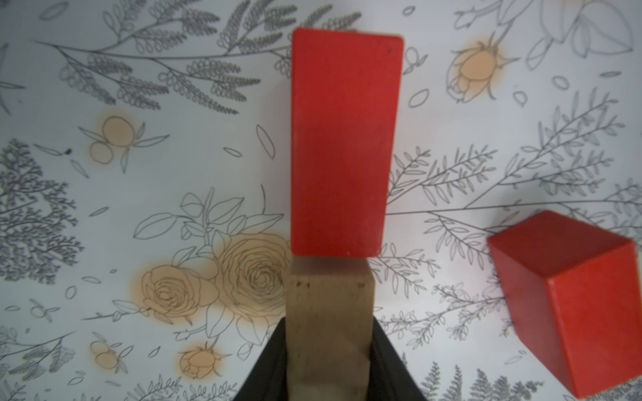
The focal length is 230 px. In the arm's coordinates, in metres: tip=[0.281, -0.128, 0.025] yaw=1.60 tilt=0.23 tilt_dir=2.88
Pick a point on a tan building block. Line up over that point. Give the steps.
Tan building block: at (330, 312)
Spot straight below the gripper: (324, 326)
Gap right in the picture ≈ 0.001 m
Gap up in the picture ≈ 0.021 m
Picture right, in the arm's axes = (cos(yaw), sin(yaw)) = (cos(1.60), sin(1.60)) = (-0.029, 1.000)
Picture up, in the arm's axes = (-sin(yaw), cos(yaw)) = (-1.000, -0.029)
Move = gap right × picture right + gap up × picture up = 0.001 × (-0.029, 1.000) + 0.021 × (-1.000, -0.029) = (-0.021, 0.000) m
Target = tip + move = (0.281, -0.128) + (-0.021, 0.000) = (0.260, -0.128) m
Length of the move = √((-0.021)² + 0.000²) = 0.021 m
Lined up before the move (within 0.02 m)? 0.021 ≥ 0.02, so no
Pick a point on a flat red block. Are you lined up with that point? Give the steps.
Flat red block: at (344, 146)
Spot straight below the gripper: (324, 326)
Gap right in the picture ≈ 0.005 m
Gap up in the picture ≈ 0.070 m
Picture right, in the arm's axes = (cos(yaw), sin(yaw)) = (cos(1.60), sin(1.60)) = (-0.029, 1.000)
Picture up, in the arm's axes = (-sin(yaw), cos(yaw)) = (-1.000, -0.029)
Move = gap right × picture right + gap up × picture up = 0.005 × (-0.029, 1.000) + 0.070 × (-1.000, -0.029) = (-0.070, 0.003) m
Target = tip + move = (0.281, -0.128) + (-0.070, 0.003) = (0.211, -0.125) m
Length of the move = √((-0.070)² + 0.003²) = 0.070 m
Lined up (within 0.02 m)? 0.070 ≥ 0.02, so no
